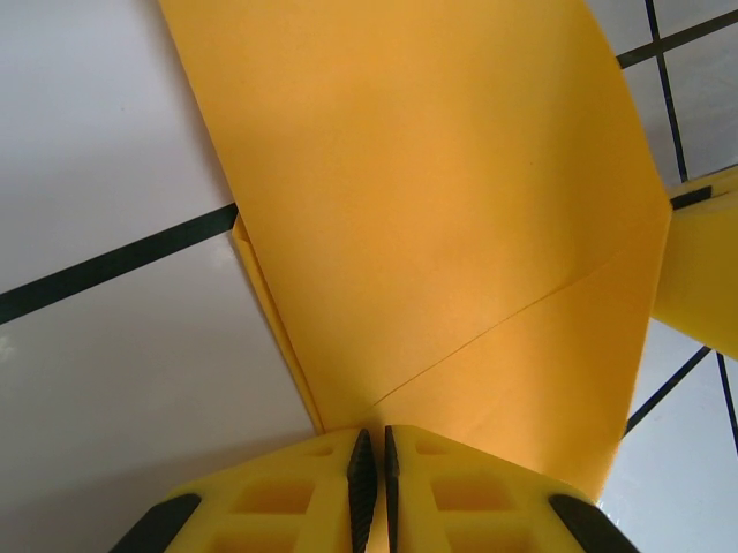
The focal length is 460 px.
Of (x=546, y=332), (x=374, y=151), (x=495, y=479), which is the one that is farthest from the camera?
(x=546, y=332)

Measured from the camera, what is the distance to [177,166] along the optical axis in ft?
0.25

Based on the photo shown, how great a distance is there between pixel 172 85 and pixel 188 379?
0.161 feet

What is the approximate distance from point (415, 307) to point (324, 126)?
41 millimetres

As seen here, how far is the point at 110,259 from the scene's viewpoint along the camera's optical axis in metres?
0.07

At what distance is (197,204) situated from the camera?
0.08m

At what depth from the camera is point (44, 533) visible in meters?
0.07

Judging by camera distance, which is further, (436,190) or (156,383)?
(436,190)

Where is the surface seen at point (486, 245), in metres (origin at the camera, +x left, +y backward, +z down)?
(-0.028, -0.105, -0.008)

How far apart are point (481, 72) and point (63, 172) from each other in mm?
86

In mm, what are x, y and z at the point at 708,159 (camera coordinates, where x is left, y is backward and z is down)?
(-115, -152, -40)

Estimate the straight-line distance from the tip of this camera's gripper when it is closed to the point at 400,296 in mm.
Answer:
31

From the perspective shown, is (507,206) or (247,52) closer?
(247,52)

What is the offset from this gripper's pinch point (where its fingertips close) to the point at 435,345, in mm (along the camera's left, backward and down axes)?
(-13, -6, -20)

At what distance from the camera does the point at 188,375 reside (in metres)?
0.08

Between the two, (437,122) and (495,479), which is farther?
(437,122)

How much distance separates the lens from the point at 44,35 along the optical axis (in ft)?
0.22

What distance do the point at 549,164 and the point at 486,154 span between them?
0.02m

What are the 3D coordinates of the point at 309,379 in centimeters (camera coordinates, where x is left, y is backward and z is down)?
(1.1, -8.7, 1.9)

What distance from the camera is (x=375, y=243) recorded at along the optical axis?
0.300ft

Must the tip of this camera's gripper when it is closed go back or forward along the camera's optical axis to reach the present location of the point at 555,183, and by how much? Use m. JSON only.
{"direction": "forward", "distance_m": 0.023}

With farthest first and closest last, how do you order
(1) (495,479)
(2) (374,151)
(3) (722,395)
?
(3) (722,395), (2) (374,151), (1) (495,479)

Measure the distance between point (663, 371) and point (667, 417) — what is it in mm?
16

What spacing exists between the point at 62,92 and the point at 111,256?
0.03 m

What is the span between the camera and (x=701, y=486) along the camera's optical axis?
0.522 feet

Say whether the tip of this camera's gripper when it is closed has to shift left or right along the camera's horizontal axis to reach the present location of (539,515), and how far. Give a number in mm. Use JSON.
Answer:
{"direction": "right", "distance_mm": 21}

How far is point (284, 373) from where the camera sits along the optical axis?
0.09 metres
